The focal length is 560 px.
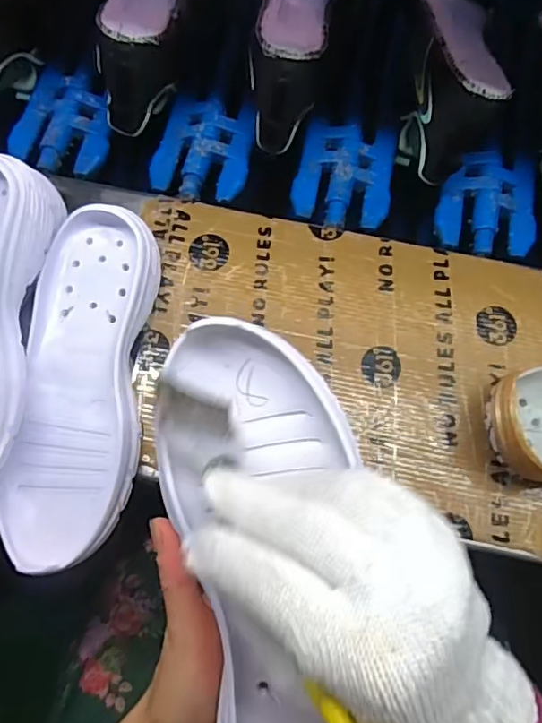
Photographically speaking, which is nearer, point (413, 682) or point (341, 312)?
point (413, 682)

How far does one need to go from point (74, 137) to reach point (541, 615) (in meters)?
1.009

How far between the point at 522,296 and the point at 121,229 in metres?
0.331

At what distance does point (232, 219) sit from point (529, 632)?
0.883m

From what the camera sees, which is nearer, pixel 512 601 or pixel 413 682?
pixel 413 682

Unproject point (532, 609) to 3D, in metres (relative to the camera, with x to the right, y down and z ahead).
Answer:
(0.445, 0.420, 0.971)

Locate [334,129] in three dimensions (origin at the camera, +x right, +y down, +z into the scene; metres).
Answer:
(0.063, -0.231, 0.549)

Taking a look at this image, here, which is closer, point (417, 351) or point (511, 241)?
point (417, 351)

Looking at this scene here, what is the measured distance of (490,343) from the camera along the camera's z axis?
451 mm

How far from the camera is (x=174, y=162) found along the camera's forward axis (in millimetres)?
543

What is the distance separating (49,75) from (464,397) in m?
0.510

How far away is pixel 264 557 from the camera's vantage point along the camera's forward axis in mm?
201

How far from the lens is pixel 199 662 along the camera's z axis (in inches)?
10.83

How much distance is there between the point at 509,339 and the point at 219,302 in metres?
0.236

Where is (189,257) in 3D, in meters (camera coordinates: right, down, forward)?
(-0.068, -0.087, 0.468)

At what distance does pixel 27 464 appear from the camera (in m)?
0.407

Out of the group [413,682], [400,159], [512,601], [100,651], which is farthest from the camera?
[512,601]

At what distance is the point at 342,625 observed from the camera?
18.2cm

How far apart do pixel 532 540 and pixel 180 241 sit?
357mm

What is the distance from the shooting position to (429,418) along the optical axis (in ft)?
1.423

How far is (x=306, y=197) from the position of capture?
53.3 centimetres

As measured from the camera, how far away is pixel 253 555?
0.202 m

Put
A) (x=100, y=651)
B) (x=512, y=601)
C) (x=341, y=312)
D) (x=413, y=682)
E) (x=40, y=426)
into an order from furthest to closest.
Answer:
(x=512, y=601)
(x=100, y=651)
(x=341, y=312)
(x=40, y=426)
(x=413, y=682)
